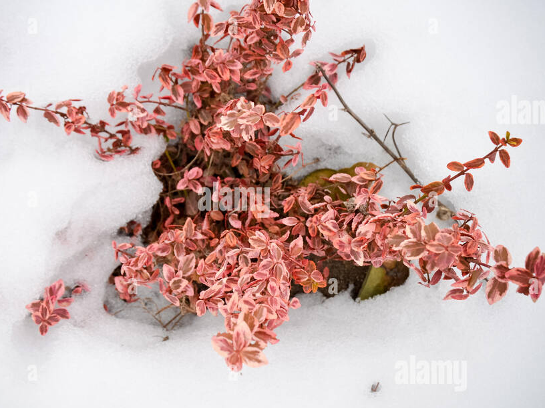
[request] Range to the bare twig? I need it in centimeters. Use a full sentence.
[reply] The camera sees the bare twig at a depth of 43.4 cm.
